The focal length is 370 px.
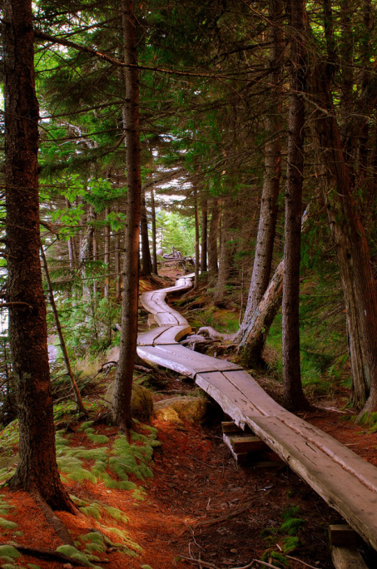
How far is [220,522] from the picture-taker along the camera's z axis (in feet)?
13.4

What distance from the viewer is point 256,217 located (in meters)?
13.8

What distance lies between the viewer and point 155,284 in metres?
23.1

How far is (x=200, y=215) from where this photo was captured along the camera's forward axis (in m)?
27.5

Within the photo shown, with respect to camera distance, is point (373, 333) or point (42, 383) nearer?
point (42, 383)

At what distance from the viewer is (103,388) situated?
748 centimetres

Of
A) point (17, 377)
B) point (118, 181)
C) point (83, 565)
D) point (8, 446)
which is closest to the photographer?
point (83, 565)

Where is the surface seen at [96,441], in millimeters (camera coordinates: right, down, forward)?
(-1313, 2225, 5260)

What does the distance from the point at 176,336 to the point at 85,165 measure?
225 inches

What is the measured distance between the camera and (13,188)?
2.65 m

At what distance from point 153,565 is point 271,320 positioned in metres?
6.58

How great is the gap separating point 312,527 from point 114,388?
129 inches

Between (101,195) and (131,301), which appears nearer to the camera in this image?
(131,301)

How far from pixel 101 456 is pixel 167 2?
5.52 meters

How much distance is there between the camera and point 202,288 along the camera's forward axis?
2110 centimetres

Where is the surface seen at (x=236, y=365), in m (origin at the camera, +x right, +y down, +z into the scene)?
(1.08, 1.81, 8.25)

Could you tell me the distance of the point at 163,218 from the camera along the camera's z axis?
123 ft

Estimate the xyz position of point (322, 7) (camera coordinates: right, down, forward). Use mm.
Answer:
(2255, -4674, 6051)

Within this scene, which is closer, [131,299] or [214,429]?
[131,299]

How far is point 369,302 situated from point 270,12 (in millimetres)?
5850

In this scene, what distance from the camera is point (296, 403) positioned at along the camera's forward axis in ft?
21.9

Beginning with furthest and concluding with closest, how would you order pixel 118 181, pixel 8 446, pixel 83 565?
pixel 118 181
pixel 8 446
pixel 83 565

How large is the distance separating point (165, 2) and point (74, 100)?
8.00 ft
